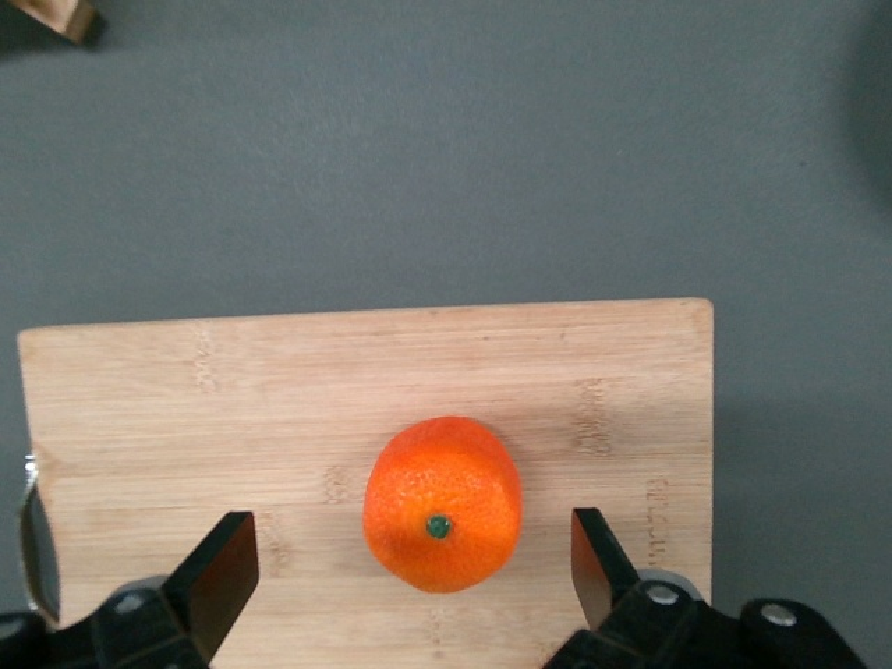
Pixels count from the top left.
> What depth would a depth sensor at the camera report for the wooden cutting board at pixel column 172, row 424? (Unit: centimetres)
~26.1 centimetres
> Let's figure out how wide the orange at pixel column 443, row 498 is. (Unit: centimetres)
~6.3 centimetres
